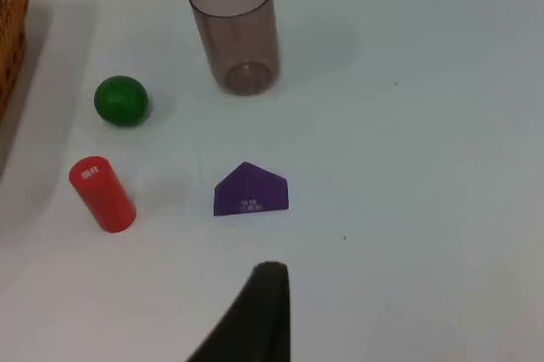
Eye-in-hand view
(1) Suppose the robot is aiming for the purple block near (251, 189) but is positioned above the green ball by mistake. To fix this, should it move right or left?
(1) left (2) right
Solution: 2
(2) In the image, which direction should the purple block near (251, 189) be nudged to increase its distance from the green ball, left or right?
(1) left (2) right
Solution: 2
